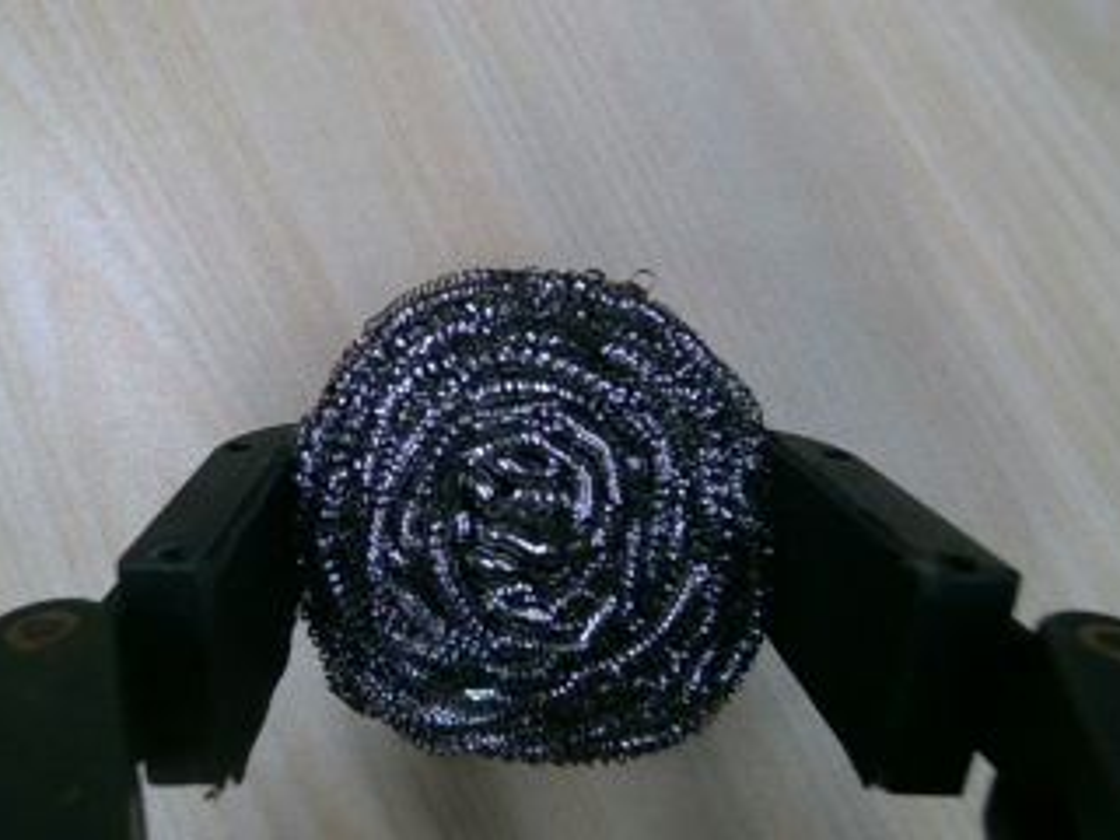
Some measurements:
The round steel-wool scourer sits 7 cm from the camera.
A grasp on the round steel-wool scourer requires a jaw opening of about 5 cm.
